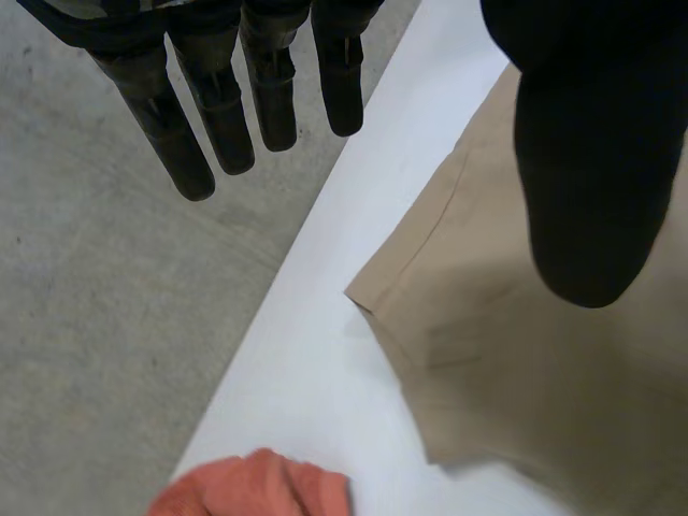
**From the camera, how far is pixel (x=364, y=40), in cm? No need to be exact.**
76 centimeters

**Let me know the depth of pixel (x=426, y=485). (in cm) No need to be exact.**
24 centimeters

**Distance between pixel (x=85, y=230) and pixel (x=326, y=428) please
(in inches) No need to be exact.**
17 inches

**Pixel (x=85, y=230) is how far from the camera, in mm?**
556 millimeters

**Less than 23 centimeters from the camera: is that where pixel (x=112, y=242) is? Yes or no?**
no

